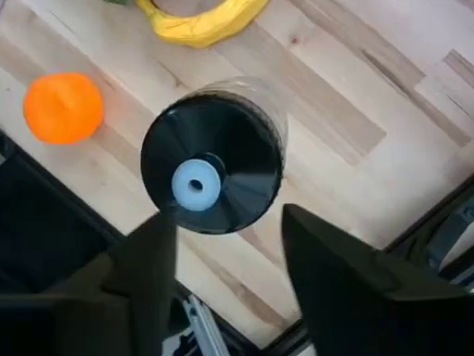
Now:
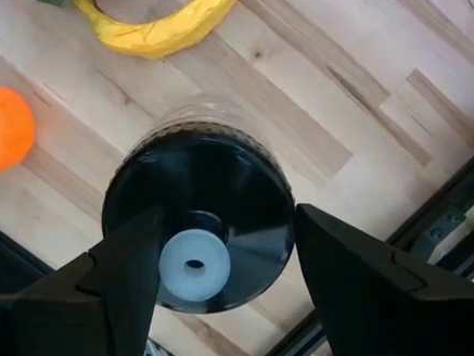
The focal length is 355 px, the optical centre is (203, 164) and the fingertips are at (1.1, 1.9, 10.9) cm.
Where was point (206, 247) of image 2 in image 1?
[205, 172]
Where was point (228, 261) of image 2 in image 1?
[219, 184]
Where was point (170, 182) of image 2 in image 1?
[187, 134]
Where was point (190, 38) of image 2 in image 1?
[231, 28]
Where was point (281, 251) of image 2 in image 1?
[267, 190]
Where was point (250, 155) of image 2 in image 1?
[245, 114]
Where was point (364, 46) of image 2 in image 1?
[399, 28]
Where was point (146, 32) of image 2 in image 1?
[193, 23]
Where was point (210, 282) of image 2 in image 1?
[205, 198]
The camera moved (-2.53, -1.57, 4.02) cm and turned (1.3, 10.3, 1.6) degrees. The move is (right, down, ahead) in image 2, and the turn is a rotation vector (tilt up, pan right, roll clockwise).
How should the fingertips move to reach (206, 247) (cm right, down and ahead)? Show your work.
Match in image 1: (205, 172)
Lens distortion: small
With the camera's turn undone = (205, 172) rotated by (-1.3, -10.3, -1.6) degrees = (141, 181)
Parallax in y = 181 - 247 = -66 px
Pixels from centre = 181 - 164 = 17 px
Depth = (focal length * move down - pixels from centre * move ahead) / parallax = (355 * (-1.57) - 17 * 4.02) / (-66) = (-557.35 - 68.34) / (-66) = -625.69 / (-66) = 9.5 cm
Right of the camera = (x - centre x) * depth / focal length = (206 - 203) * 9.5 / 355 = 0.1 cm
Down from the camera = (y - centre y) * depth / focal length = (247 - 164) * 9.5 / 355 = 2.2 cm
From the fingertips = (right, down, depth) - fingertips = (0.1, 2.2, 9.5) - (1.1, 1.9, 10.9) = (-1.0, 0.3, -1.4) cm
Would the fingertips close on that exact spot? yes
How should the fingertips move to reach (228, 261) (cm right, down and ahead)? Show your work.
Match in image 1: (219, 184)
Lens distortion: small
With the camera's turn undone = (219, 184) rotated by (-1.3, -10.3, -1.6) degrees = (156, 193)
Parallax in x = 156 - 228 = -72 px
Pixels from centre = 156 - 203 = -47 px
Depth = (focal length * move right - pixels from centre * move ahead) / parallax = (355 * (-2.53) - (-47) * 4.02) / (-72) = (-898.15 - (-188.94)) / (-72) = -709.21 / (-72) = 9.9 cm
Right of the camera = (x - centre x) * depth / focal length = (228 - 203) * 9.9 / 355 = 0.7 cm
Down from the camera = (y - centre y) * depth / focal length = (261 - 164) * 9.9 / 355 = 2.7 cm
From the fingertips = (right, down, depth) - fingertips = (0.7, 2.7, 9.9) - (1.1, 1.9, 10.9) = (-0.4, 0.8, -1.0) cm
Would the fingertips close on that exact spot? yes
